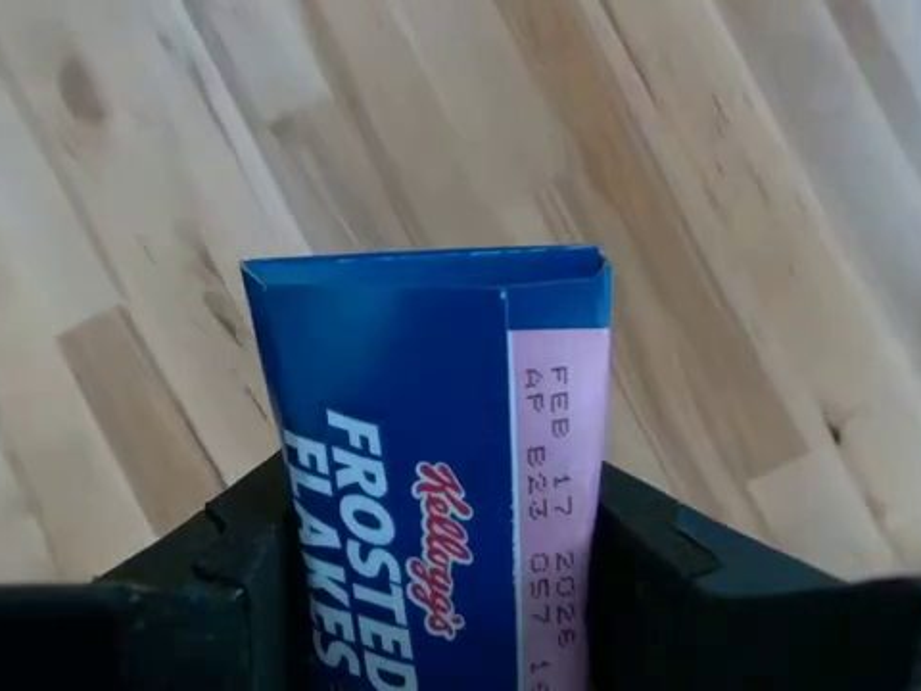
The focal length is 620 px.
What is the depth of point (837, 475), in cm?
29.0
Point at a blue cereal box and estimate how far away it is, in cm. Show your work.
Location: (438, 348)
Edge pixels: (286, 468), (599, 468)
Apparent span = 599 - 286 = 313 px
Physical span: about 3.7 cm
Depth = focal length * physical span / apparent span = 620 * 3.7 / 313 = 7.3 cm
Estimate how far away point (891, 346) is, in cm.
28.9
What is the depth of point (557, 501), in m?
0.07
